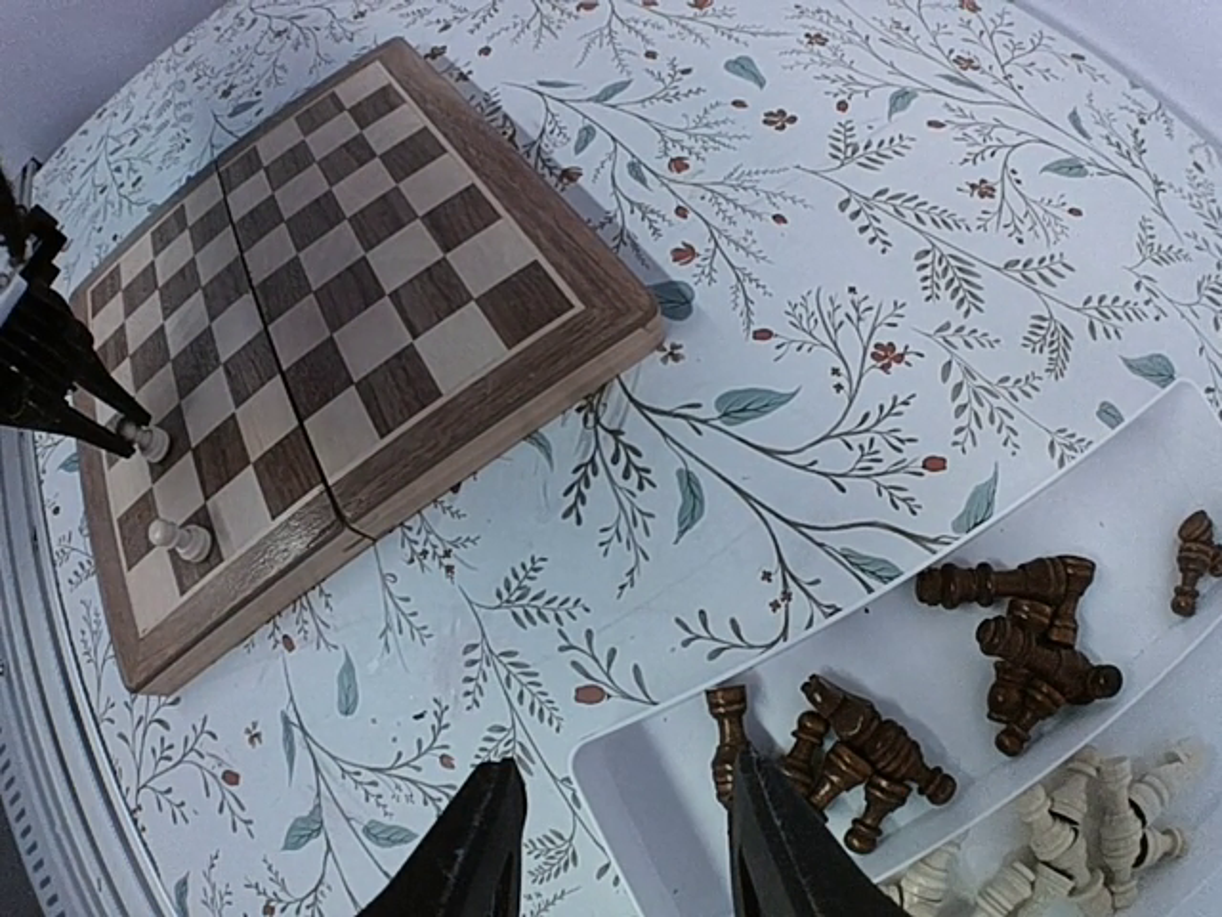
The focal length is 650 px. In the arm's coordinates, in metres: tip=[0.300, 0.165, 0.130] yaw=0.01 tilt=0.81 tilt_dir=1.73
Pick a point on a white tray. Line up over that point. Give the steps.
White tray: at (1114, 507)
Going straight down, the gripper lands at: (677, 734)
Gap right in the image: about 0.177 m
Gap up in the image: about 0.064 m
Image right, in the arm's axes = (cos(yaw), sin(yaw)) = (cos(0.01), sin(0.01)) = (1.000, 0.010)
Image up, in the arm's axes = (-sin(yaw), cos(yaw)) = (-0.010, 1.000)
Move = gap right * image right + gap up * image up = 0.177 * (1.000, 0.010) + 0.064 * (-0.010, 1.000) = (0.176, 0.066) m
New position = tip + move = (0.300, 0.165) + (0.176, 0.066) = (0.476, 0.231) m
Length of the move = sqrt(0.176^2 + 0.066^2) = 0.188 m
Lined up before the move (within 0.02 m)? 0.188 >= 0.02, so no
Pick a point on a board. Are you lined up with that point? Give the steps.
Board: at (358, 306)
Going straight down, the gripper lands at: (677, 734)
Gap right in the image: about -0.127 m
Gap up in the image: about 0.169 m
Image right, in the arm's axes = (cos(yaw), sin(yaw)) = (cos(0.01), sin(0.01)) = (1.000, 0.010)
Image up, in the arm's axes = (-sin(yaw), cos(yaw)) = (-0.010, 1.000)
Move = gap right * image right + gap up * image up = -0.127 * (1.000, 0.010) + 0.169 * (-0.010, 1.000) = (-0.129, 0.168) m
New position = tip + move = (0.300, 0.165) + (-0.129, 0.168) = (0.171, 0.333) m
Length of the move = sqrt((-0.129)^2 + 0.168^2) = 0.212 m
Lined up (within 0.02 m)? 0.212 >= 0.02, so no
